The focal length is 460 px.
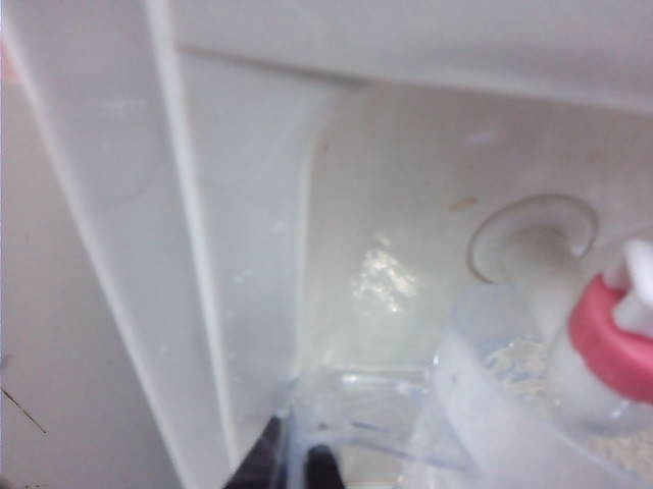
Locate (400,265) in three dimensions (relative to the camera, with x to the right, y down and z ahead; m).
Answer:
(0.020, 0.006, 0.139)

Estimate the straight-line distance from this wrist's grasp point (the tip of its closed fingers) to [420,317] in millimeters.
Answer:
65

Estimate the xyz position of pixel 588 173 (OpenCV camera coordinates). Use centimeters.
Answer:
(6.9, -2.0, 12.6)

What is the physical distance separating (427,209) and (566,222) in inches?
1.59

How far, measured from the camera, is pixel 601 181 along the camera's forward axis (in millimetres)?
127

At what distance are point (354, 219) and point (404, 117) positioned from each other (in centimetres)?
3.0

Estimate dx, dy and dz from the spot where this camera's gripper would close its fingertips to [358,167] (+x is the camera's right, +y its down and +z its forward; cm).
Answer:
(1.5, -5.8, 2.6)

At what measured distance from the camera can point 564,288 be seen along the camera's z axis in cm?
11.3

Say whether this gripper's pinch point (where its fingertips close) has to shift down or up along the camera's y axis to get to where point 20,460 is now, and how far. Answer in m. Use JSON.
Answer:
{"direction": "down", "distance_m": 0.054}

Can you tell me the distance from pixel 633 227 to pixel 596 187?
0.058 feet

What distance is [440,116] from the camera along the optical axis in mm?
117

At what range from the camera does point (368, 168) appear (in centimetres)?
12.2

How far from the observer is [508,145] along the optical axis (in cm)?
12.2

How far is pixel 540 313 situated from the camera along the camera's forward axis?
4.45 inches

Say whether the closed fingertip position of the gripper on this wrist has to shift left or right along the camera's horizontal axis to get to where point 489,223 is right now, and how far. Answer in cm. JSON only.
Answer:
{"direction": "right", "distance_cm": 5.4}

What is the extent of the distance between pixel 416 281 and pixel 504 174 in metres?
0.040

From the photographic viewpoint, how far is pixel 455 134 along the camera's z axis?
0.120 metres

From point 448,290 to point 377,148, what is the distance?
0.052m

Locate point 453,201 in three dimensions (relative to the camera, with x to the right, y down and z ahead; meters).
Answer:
(0.033, -0.013, 0.130)

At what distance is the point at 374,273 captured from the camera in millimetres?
139

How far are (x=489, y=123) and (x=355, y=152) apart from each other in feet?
0.114

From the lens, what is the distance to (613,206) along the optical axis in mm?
130
